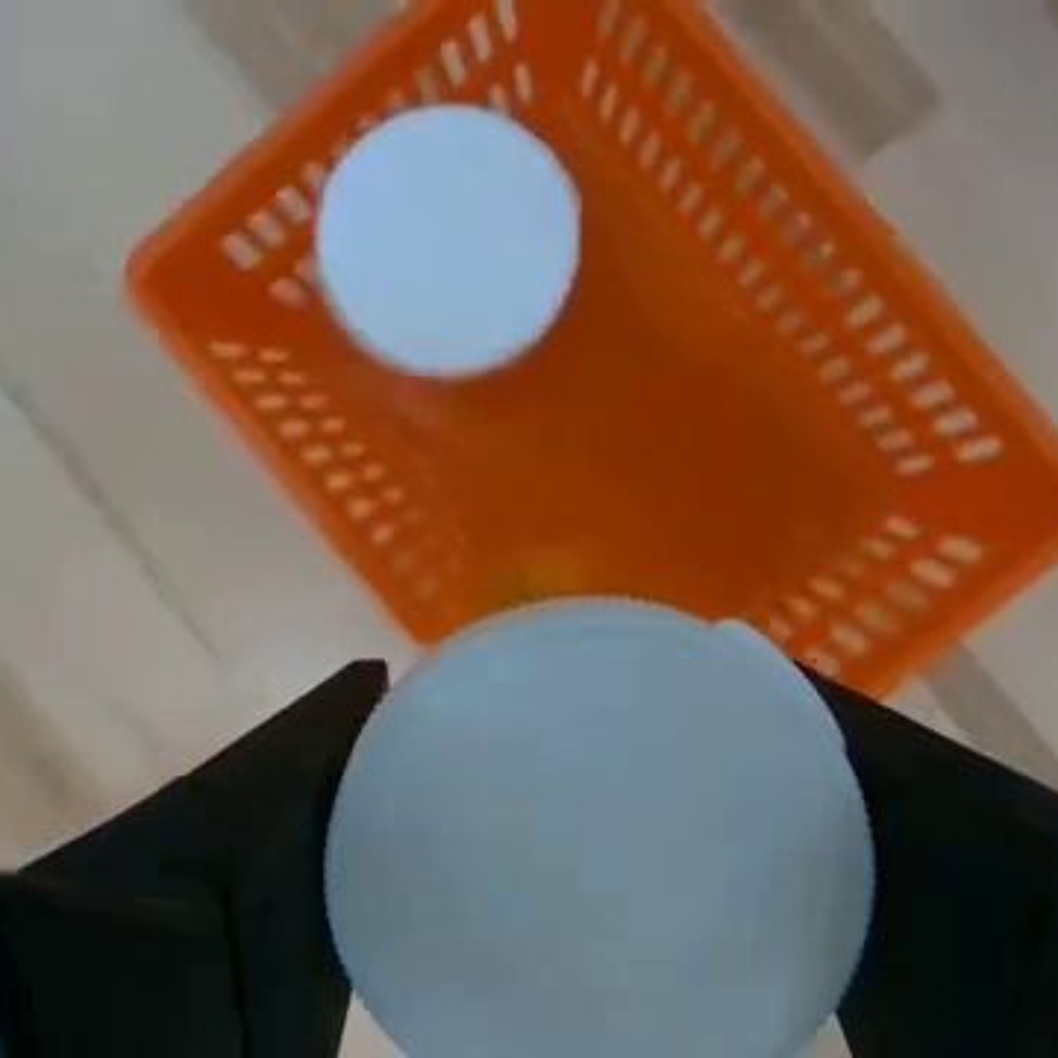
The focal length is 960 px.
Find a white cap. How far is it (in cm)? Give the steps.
Pixel: (451, 201)
Edge pixels: (448, 107), (448, 374)
Span in pixels = 374 - 107 = 267 px
Physical span ≈ 4.5 cm
Distance = focal length * physical span / span in pixels = 960 * 4.5 / 267 = 16.2 cm
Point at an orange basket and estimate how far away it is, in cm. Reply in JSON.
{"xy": [765, 454], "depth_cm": 22.6}
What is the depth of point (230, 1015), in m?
0.062
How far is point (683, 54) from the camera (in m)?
0.174
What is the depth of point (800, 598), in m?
0.221
